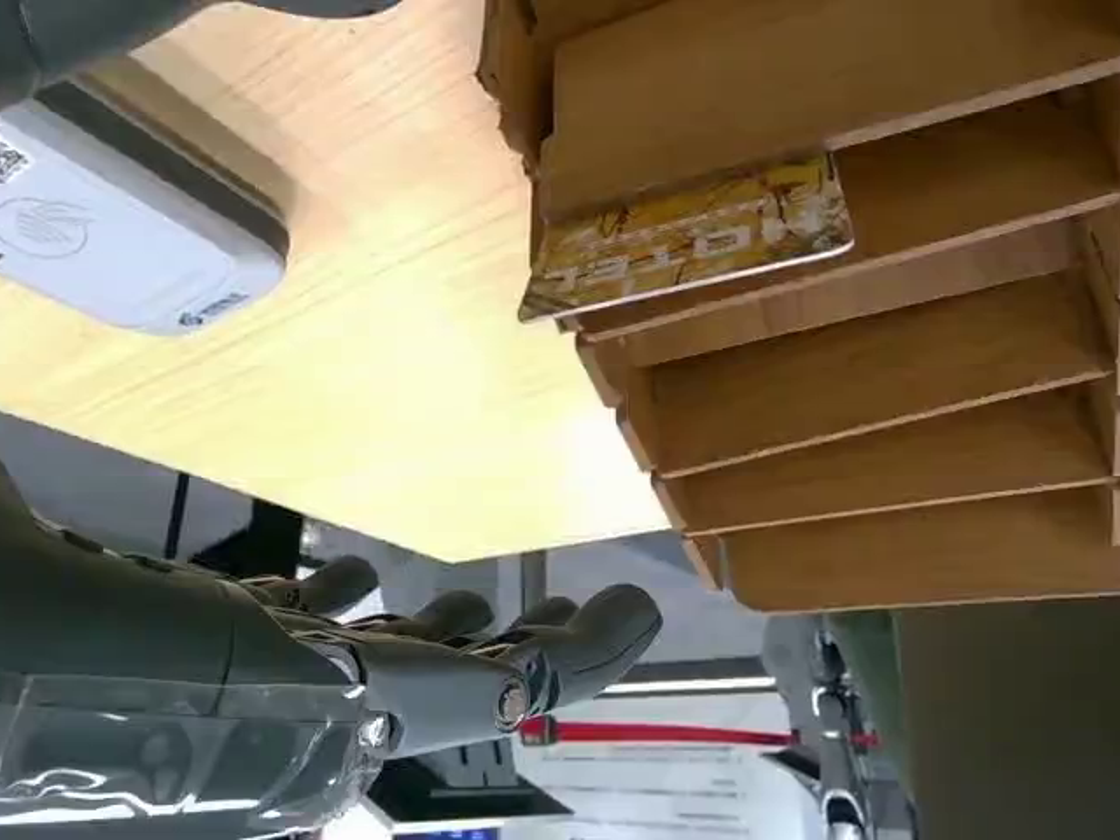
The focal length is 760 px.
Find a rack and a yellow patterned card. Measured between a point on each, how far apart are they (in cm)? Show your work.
Rack: pixel (916, 368), depth ≈ 17.5 cm
Yellow patterned card: pixel (686, 237), depth ≈ 13.0 cm
Offset across the image ≈ 6.9 cm
Depth offset = 17.5 - 13.0 = 4.5 cm
Total distance = sqrt(offset across the image^2 + depth offset^2) = sqrt(6.9^2 + 4.5^2) = 8.2 cm
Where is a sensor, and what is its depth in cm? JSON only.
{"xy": [100, 230], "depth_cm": 24.7}
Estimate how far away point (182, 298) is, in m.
0.285
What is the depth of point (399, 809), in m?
1.219
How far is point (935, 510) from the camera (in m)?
0.210
